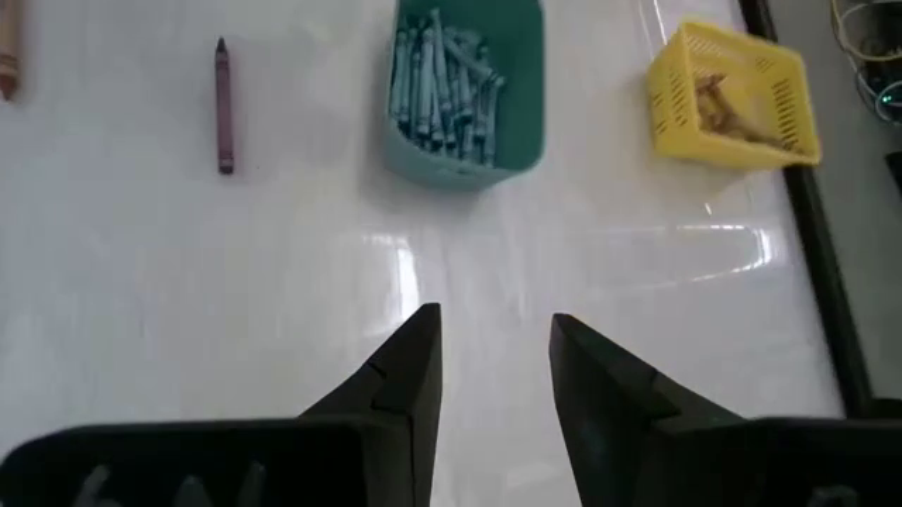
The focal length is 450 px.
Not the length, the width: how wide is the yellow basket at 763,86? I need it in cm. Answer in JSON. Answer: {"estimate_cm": 15.9}
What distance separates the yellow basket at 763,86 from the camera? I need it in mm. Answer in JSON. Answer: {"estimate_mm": 458}
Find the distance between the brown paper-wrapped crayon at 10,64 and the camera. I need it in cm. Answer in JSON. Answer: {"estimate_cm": 24.4}
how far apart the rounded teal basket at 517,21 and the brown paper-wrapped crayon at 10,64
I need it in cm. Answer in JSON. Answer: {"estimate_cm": 31.3}
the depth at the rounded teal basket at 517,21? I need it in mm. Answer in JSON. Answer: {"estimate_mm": 341}
